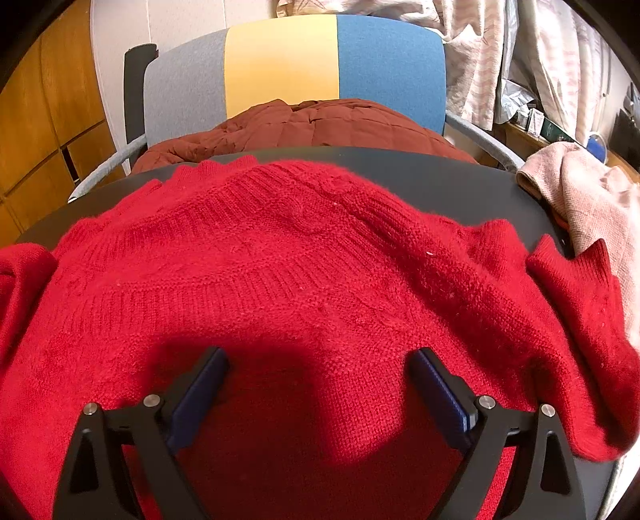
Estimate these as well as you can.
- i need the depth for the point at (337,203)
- Around 156 millimetres.
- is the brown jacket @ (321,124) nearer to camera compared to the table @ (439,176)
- No.
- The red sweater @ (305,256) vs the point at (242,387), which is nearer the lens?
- The point at (242,387).
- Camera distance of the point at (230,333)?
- Around 119 millimetres.
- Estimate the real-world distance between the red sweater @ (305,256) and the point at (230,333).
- Around 63 millimetres.
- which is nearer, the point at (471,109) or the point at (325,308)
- The point at (325,308).
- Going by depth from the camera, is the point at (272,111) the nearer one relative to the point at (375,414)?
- No.
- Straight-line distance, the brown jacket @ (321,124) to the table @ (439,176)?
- Around 260 millimetres.
